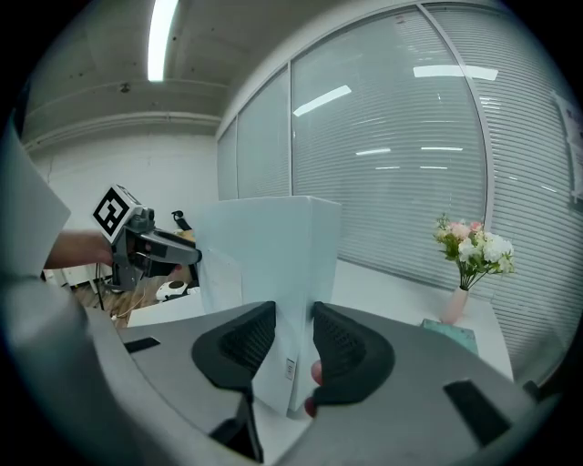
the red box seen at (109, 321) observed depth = not found
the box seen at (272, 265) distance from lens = 109 millimetres
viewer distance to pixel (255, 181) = 1414 millimetres
